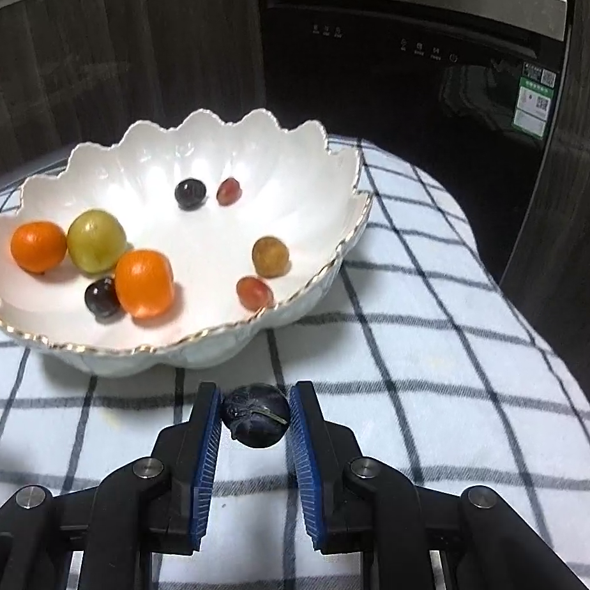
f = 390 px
[request] For my lab report, what is the width of the dark purple grape?
(a) 3.1 centimeters (b) 5.0 centimeters (c) 8.0 centimeters (d) 1.9 centimeters
[reply] (d) 1.9 centimeters
[request] The dishwasher at (409, 71) and the dark purple grape at (255, 415): distance?
(a) 54.1 centimeters (b) 13.9 centimeters (c) 7.1 centimeters (d) 27.5 centimeters
[reply] (a) 54.1 centimeters
[request] Report the depth value at the dark purple grape.
(a) 15.4 centimeters (b) 10.8 centimeters (c) 21.9 centimeters
[reply] (b) 10.8 centimeters
